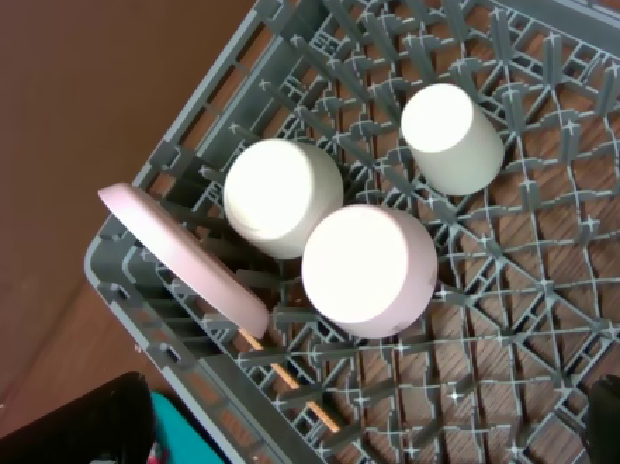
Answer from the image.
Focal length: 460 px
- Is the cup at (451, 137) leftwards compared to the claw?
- No
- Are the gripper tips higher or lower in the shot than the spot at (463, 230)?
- Lower
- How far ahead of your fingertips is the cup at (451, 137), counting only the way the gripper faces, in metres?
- ~0.266 m
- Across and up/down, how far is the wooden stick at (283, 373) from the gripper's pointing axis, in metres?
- Left by 0.088 m; down by 0.247 m
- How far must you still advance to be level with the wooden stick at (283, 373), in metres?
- ~0.284 m
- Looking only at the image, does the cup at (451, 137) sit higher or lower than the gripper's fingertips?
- Higher
